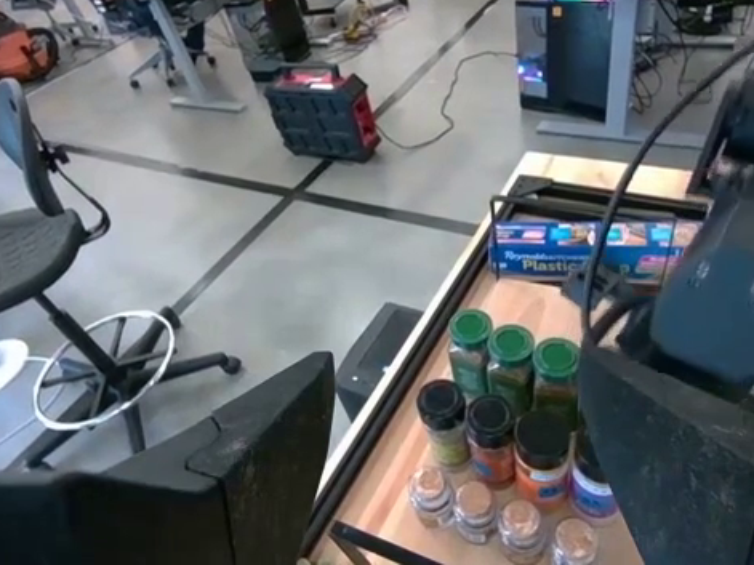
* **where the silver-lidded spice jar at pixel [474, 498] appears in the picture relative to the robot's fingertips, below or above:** below
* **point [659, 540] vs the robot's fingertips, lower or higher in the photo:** lower
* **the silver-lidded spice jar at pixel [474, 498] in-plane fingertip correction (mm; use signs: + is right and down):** 49, 275
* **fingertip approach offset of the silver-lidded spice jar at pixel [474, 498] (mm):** 260
